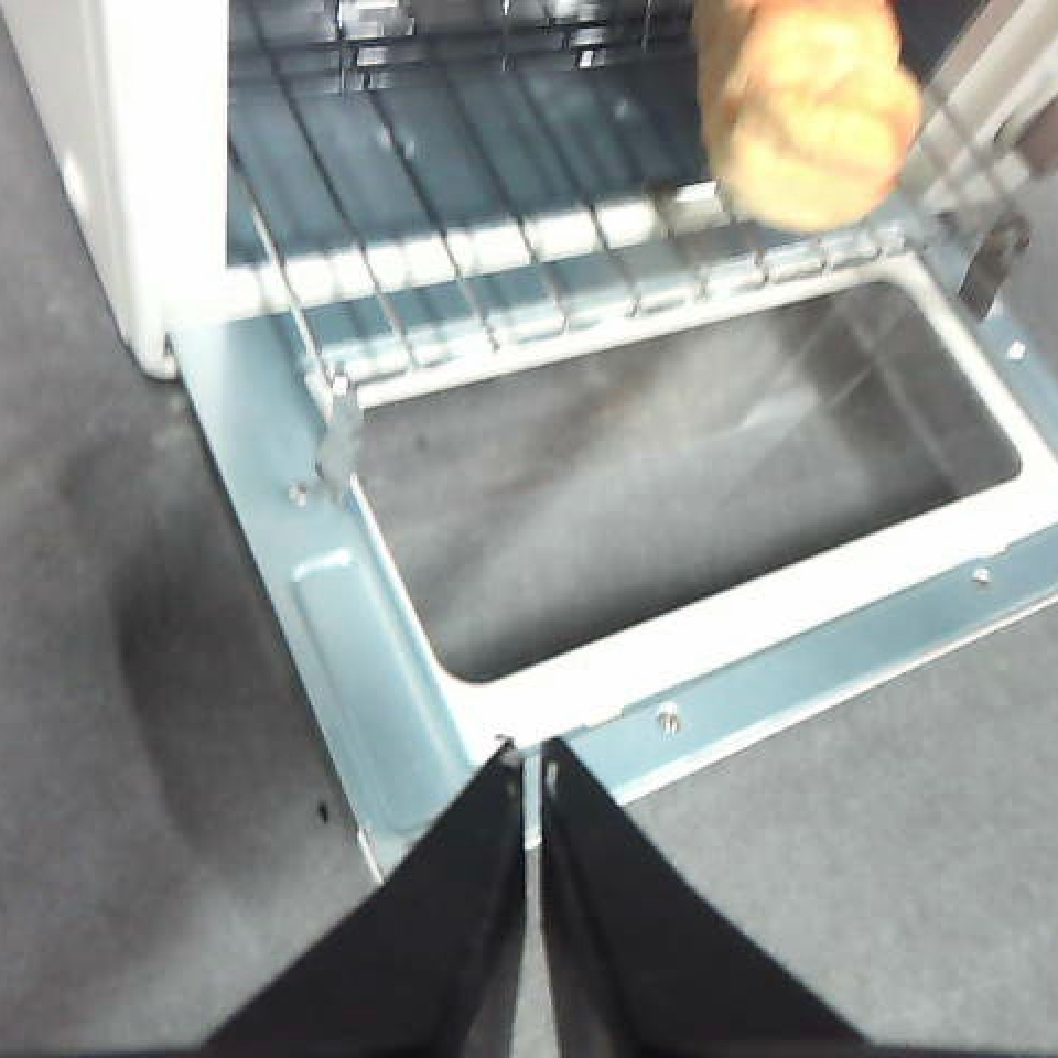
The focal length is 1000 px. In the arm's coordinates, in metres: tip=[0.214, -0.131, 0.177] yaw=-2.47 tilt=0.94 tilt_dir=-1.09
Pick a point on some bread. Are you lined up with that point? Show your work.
Bread: at (810, 111)
Spot straight below the gripper: (390, 944)
Offset right in the picture ~ 0.093 m
Offset up in the picture ~ 0.212 m
Picture right, in the arm's axes = (cos(yaw), sin(yaw)) = (cos(-2.47), sin(-2.47)) = (-0.783, -0.622)
Picture up, in the arm's axes = (-sin(yaw), cos(yaw)) = (0.622, -0.783)
Move = offset right * picture right + offset up * picture up = 0.093 * (-0.783, -0.622) + 0.212 * (0.622, -0.783) = (0.059, -0.224) m
Target = tip + move = (0.214, -0.131) + (0.059, -0.224) = (0.273, -0.355) m
Length of the move = sqrt(0.059**2 + (-0.224)**2) = 0.232 m
Lined up (within 0.02 m)? 0.232 >= 0.02, so no
